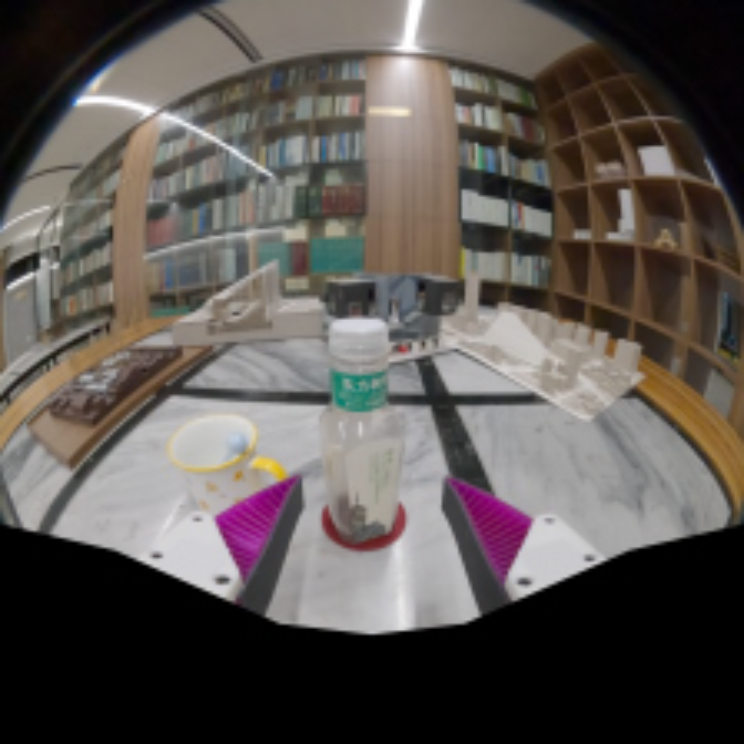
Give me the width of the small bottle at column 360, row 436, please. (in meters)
0.05 meters.
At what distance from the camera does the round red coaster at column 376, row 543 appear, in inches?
10 inches.
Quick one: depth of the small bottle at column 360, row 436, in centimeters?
19 centimeters.
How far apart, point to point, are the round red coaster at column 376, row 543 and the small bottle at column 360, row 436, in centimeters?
14 centimeters.
